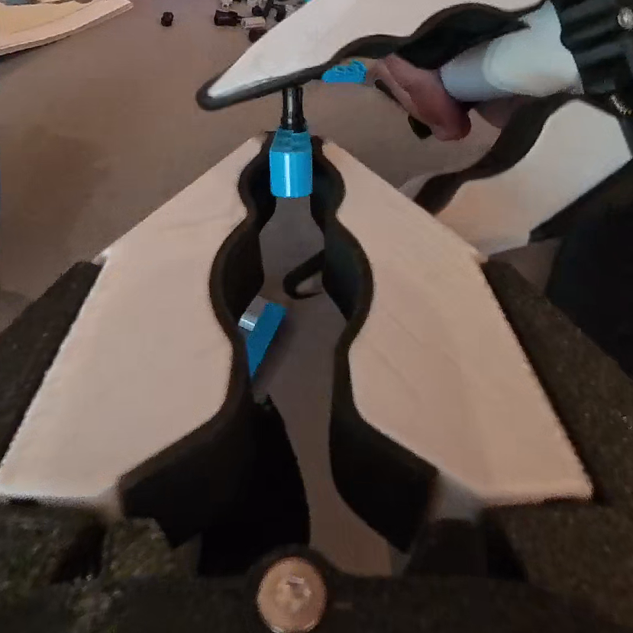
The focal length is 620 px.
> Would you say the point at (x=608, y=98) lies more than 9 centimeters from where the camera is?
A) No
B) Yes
B)
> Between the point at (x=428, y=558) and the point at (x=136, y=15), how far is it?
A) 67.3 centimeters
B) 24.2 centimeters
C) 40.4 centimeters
C)
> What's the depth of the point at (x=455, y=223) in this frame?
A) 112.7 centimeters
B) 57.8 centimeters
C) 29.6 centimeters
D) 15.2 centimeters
D)
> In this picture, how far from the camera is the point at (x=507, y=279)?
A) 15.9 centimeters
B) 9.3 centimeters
B)
